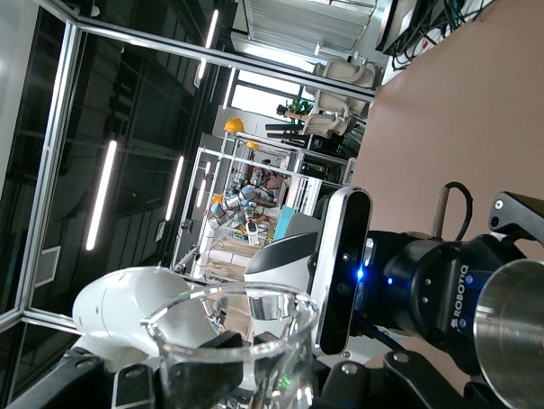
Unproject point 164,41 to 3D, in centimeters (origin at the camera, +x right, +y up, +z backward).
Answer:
(-40.4, 61.4, -131.3)

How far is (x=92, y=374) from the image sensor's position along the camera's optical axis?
0.098 metres

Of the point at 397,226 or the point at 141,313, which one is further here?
the point at 397,226

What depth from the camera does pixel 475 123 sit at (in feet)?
1.859

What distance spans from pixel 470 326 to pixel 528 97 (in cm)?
39.3

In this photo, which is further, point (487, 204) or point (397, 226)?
point (397, 226)

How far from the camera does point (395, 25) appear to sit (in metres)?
1.092

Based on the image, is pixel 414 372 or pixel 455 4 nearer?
pixel 414 372

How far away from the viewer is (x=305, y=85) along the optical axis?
1.328 meters

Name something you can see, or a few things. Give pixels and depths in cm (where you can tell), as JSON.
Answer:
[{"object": "jigger", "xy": [524, 340], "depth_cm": 13.2}, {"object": "glass cup", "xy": [236, 349]}]

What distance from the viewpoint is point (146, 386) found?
0.332 ft

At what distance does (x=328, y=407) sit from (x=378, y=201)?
0.905 meters

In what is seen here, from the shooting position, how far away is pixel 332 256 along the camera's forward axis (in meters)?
0.240

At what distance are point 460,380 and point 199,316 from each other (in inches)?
17.19

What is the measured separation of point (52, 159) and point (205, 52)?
71.4cm

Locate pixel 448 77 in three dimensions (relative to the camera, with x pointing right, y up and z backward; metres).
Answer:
(0.364, 0.261, -0.712)

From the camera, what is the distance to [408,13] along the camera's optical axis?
3.218ft

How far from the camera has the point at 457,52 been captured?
0.700 metres
